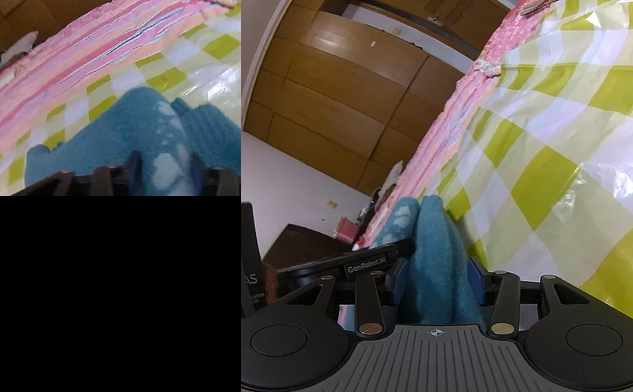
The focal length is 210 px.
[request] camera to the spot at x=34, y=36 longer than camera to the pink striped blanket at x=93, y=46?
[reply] yes
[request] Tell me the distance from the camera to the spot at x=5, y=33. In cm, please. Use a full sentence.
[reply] The camera sees the spot at x=5, y=33 at a depth of 186.7 cm.
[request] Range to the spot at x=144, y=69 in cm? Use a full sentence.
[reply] Seen from the camera, the spot at x=144, y=69 lies at a depth of 38.1 cm.
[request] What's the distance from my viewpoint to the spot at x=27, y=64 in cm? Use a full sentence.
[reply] The spot at x=27, y=64 has a depth from the camera of 91.4 cm.
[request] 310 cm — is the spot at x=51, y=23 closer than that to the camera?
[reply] yes
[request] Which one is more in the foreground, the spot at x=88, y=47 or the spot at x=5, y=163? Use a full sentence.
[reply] Checking the spot at x=88, y=47 against the spot at x=5, y=163, the one with less depth is the spot at x=5, y=163.
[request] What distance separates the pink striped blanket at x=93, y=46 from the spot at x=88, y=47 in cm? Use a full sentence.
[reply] The actual distance between the pink striped blanket at x=93, y=46 and the spot at x=88, y=47 is close to 2.8 cm.
